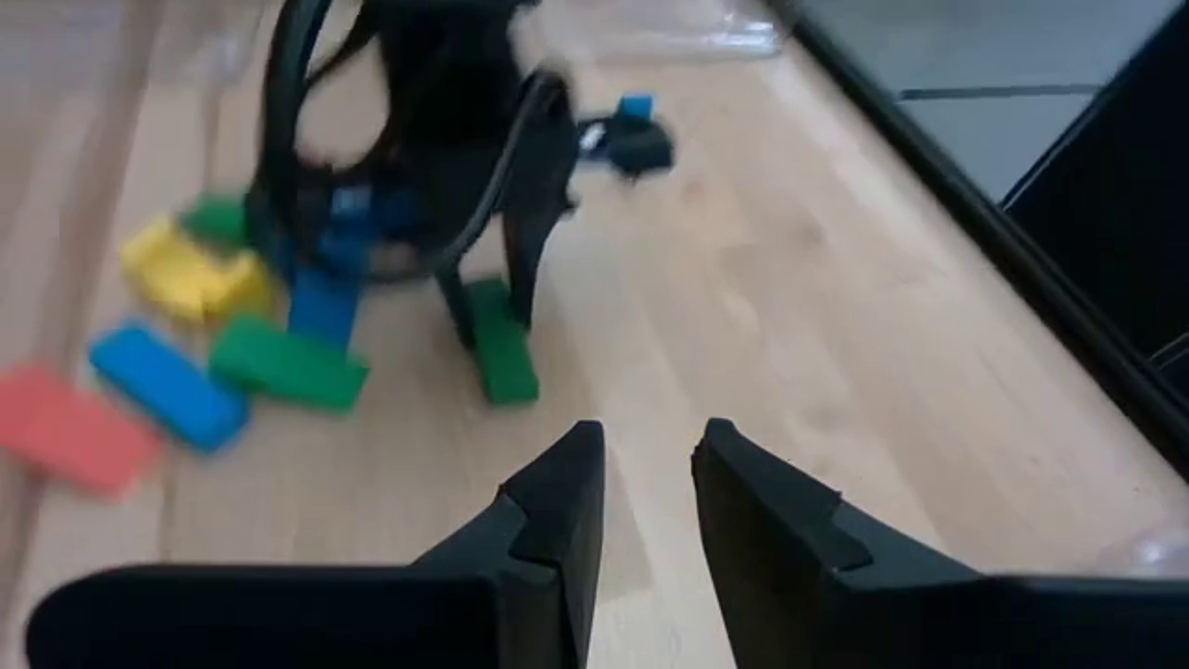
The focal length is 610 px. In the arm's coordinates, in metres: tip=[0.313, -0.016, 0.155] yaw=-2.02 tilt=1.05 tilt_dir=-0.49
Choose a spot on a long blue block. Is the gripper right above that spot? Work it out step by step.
Long blue block: at (138, 363)
Going straight down, the gripper lands at: (598, 647)
Error right in the image ≈ -0.208 m
Error up in the image ≈ 0.105 m
Image right, in the arm's axes = (cos(yaw), sin(yaw)) = (cos(-2.02), sin(-2.02)) = (-0.434, -0.901)
Image up, in the arm's axes = (-sin(yaw), cos(yaw)) = (0.901, -0.434)
Move = error right × image right + error up × image up = -0.208 × (-0.434, -0.901) + 0.105 × (0.901, -0.434) = (0.185, 0.142) m
Target = tip + move = (0.313, -0.016) + (0.185, 0.142) = (0.498, 0.126) m
Length of the move = √(0.185² + 0.142²) = 0.233 m
Lined up (within 0.02 m)? 0.233 ≥ 0.02, so no
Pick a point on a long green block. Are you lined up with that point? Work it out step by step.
Long green block: at (279, 363)
Going straight down, the gripper lands at: (598, 647)
Error right in the image ≈ -0.148 m
Error up in the image ≈ 0.109 m
Image right, in the arm's axes = (cos(yaw), sin(yaw)) = (cos(-2.02), sin(-2.02)) = (-0.434, -0.901)
Image up, in the arm's axes = (-sin(yaw), cos(yaw)) = (0.901, -0.434)
Move = error right × image right + error up × image up = -0.148 × (-0.434, -0.901) + 0.109 × (0.901, -0.434) = (0.162, 0.086) m
Target = tip + move = (0.313, -0.016) + (0.162, 0.086) = (0.475, 0.070) m
Length of the move = √(0.162² + 0.086²) = 0.183 m
Lined up (within 0.02 m)? 0.183 ≥ 0.02, so no
